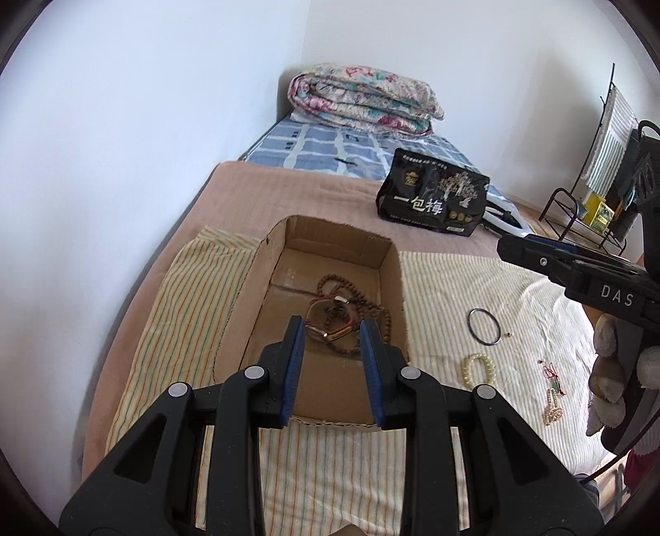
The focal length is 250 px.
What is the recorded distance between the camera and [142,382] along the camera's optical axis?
20.6 cm

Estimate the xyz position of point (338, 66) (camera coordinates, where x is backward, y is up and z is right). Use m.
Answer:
(-0.904, 0.876, 0.034)

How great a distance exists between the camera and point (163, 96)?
269mm

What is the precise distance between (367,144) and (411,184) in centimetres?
55.9

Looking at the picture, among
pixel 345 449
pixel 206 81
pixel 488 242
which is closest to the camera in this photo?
pixel 345 449

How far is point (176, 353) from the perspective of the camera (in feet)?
0.802

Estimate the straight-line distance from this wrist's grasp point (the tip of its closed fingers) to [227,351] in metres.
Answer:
0.142

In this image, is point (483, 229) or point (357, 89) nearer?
point (483, 229)

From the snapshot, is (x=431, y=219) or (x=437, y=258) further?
(x=431, y=219)

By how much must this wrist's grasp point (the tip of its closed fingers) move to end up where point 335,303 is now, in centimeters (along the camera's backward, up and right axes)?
(-18.9, -1.9, 0.6)

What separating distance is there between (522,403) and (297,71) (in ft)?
5.534

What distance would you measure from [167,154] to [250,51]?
0.457m

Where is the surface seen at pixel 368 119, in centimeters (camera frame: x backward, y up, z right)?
(-105.4, 66.0, 17.6)

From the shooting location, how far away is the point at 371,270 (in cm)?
39.1

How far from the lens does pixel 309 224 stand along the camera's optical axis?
36.7 cm

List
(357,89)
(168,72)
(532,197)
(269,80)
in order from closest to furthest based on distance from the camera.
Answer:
1. (168,72)
2. (269,80)
3. (357,89)
4. (532,197)

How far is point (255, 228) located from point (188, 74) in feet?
1.060

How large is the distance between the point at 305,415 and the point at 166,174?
1.375ft

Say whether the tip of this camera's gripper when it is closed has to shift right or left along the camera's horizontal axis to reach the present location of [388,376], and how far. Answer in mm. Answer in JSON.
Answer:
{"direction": "right", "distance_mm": 19}

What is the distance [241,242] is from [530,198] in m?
2.471

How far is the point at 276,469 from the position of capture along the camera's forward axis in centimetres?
18.1

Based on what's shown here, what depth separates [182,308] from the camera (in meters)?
0.285

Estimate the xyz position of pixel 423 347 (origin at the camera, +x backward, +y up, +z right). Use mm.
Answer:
(-310, -116, 122)

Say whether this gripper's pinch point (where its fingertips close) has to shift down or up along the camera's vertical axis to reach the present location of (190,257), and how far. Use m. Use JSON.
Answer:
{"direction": "up", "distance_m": 0.039}

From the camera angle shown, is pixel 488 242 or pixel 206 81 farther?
pixel 488 242

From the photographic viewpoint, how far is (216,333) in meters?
0.274

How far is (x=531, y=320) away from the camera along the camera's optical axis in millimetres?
366
